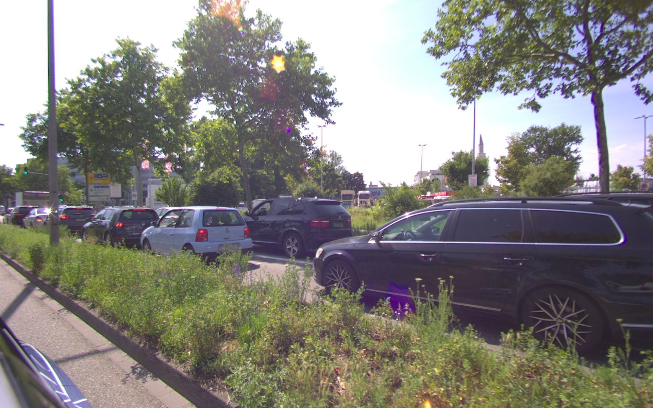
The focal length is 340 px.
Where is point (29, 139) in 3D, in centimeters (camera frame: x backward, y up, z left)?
(-3300, 594, 2838)

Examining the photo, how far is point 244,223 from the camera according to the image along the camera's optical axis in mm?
8600

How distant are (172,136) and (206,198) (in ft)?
31.7

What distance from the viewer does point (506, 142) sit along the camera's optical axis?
937 inches

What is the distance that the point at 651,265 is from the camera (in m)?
2.97

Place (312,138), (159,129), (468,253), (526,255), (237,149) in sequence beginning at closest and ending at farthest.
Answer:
(526,255), (468,253), (312,138), (237,149), (159,129)

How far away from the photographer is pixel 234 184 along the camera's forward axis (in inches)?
1377

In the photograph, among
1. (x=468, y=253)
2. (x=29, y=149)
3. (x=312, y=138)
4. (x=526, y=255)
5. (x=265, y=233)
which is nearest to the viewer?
(x=526, y=255)

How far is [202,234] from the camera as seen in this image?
7.71m

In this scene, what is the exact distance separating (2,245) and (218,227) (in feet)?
27.1

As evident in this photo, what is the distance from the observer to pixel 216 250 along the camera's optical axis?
24.9 feet

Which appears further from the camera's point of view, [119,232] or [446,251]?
[119,232]

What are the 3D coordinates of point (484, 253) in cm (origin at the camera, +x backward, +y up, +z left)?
(-366, -53, -176)

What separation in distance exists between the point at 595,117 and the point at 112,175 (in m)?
40.4

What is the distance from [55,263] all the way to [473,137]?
36289mm

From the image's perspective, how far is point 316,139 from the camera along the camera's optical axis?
18222 millimetres

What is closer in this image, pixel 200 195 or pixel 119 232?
pixel 119 232

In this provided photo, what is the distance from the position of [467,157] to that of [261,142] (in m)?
26.8

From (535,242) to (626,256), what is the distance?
0.69 metres

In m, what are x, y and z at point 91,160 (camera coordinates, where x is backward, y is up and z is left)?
(-40.14, 4.82, 27.24)

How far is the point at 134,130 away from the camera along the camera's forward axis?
83.1ft

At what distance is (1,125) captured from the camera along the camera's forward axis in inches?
1440

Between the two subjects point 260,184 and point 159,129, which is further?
point 260,184
